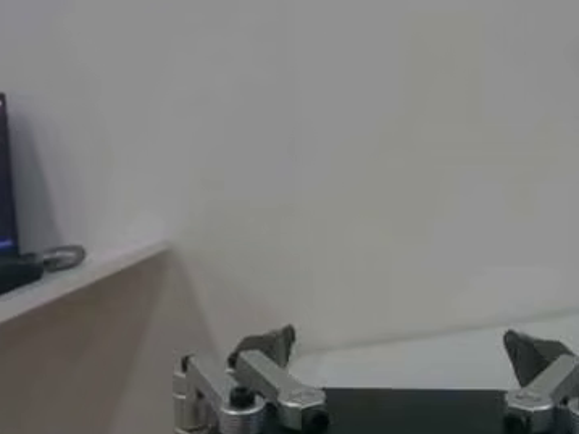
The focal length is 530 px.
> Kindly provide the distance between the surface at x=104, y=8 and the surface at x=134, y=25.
53 millimetres
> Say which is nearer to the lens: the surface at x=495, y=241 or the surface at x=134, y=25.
the surface at x=495, y=241
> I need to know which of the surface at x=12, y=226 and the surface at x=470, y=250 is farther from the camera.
the surface at x=12, y=226
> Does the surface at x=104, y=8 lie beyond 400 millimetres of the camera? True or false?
true
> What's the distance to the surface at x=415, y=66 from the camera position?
707 millimetres
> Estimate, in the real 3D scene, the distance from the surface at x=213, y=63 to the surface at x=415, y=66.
290 millimetres
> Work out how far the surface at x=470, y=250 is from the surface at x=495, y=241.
39 millimetres
